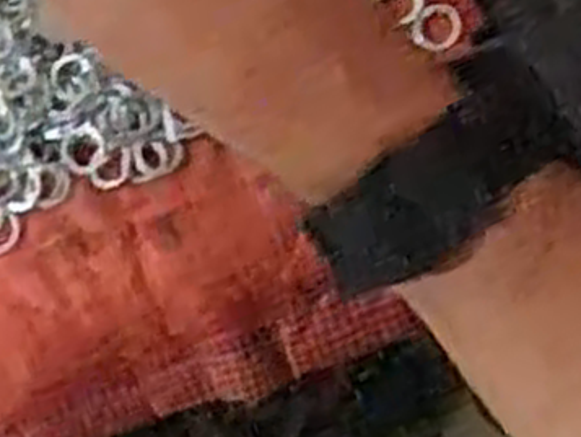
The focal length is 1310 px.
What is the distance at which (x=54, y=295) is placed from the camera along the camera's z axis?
384 millimetres

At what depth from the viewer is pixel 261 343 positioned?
1.303 feet

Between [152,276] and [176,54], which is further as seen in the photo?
[152,276]

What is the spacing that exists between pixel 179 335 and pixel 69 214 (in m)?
0.049

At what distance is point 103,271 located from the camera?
0.385 metres

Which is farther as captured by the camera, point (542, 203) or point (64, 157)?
point (64, 157)

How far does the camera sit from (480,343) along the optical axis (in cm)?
30.4

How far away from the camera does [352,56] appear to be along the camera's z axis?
0.279 metres

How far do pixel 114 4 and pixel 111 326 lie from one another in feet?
0.441

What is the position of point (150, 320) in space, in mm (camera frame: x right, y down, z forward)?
(-42, 30, 388)

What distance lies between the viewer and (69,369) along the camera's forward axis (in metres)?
0.391

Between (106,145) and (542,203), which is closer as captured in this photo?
(542,203)

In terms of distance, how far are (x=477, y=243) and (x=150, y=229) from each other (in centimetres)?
12.7

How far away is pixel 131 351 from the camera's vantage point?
1.286 feet

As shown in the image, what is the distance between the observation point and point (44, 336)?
38.4cm

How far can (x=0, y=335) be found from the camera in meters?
0.383

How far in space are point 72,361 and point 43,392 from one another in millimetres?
14

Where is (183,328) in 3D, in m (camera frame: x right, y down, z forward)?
(-0.032, 0.033, 0.390)

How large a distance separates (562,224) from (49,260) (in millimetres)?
163

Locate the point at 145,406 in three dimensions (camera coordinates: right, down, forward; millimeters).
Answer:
(-45, 58, 404)
